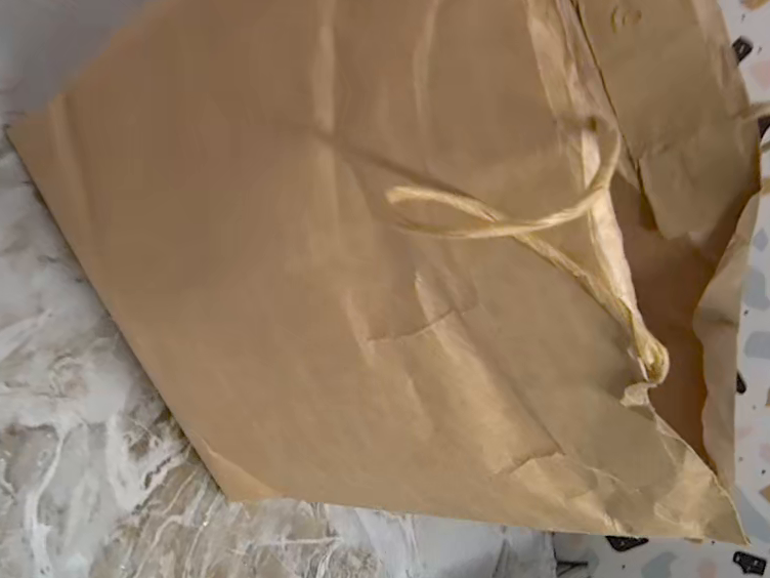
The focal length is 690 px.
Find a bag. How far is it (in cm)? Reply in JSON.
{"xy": [392, 170], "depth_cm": 23.2}
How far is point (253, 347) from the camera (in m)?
0.322
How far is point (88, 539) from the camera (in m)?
0.371
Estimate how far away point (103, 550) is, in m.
0.376
